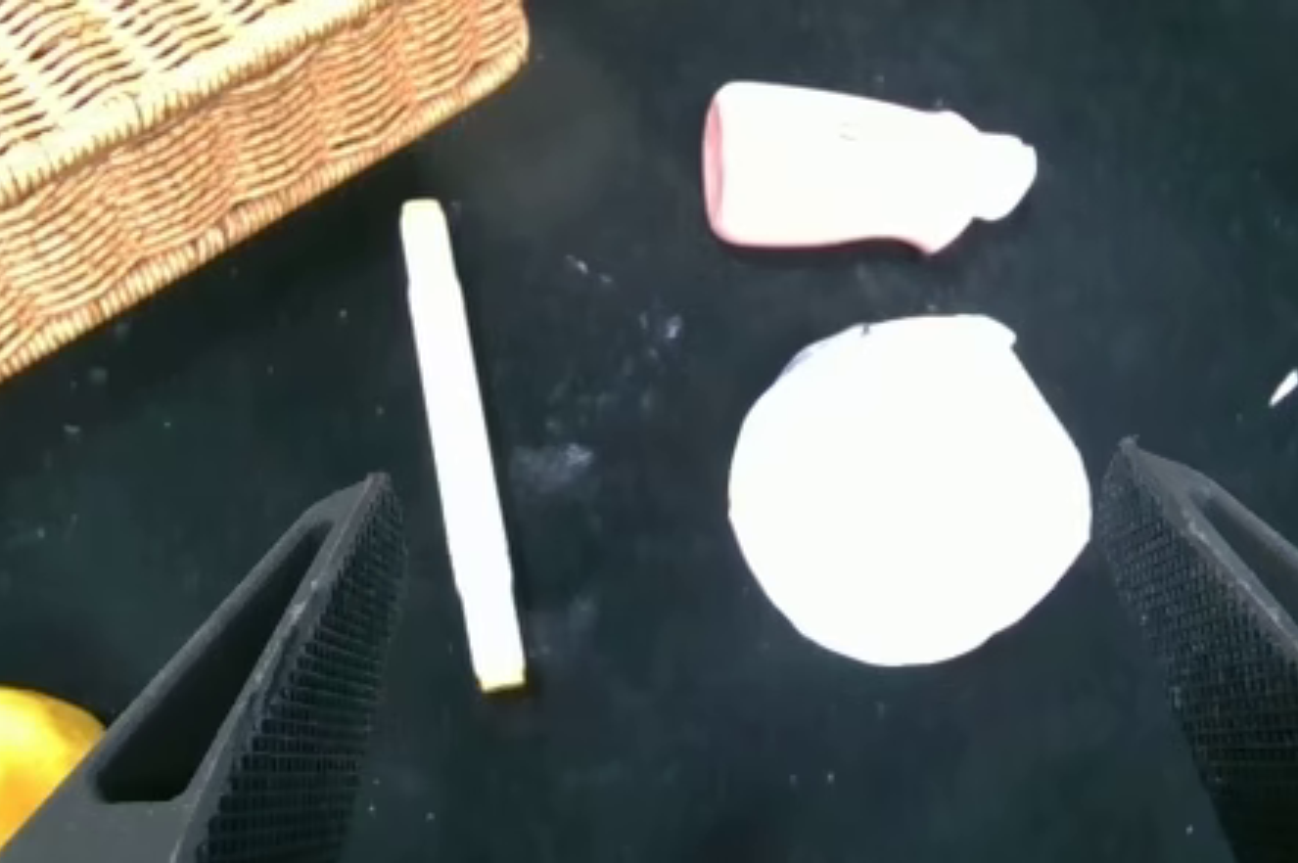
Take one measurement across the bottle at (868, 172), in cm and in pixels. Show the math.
True span ≈ 4.9 cm
Edge pixels: (866, 240), (871, 99)
Span in pixels = √((871 − 866)² + (240 − 99)²) = 141 px
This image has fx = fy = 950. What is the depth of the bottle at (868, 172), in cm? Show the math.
Depth = focal length × true span ÷ span in pixels = 950 × 4.9 ÷ 141 = 33.0 cm
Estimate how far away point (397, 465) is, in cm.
28.1
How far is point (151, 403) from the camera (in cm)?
27.2
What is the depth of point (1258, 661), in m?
0.092
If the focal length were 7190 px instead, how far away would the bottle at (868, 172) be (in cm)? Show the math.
Depth = focal length × true span ÷ span in pixels = 7190 × 4.9 ÷ 141 = 249.9 cm
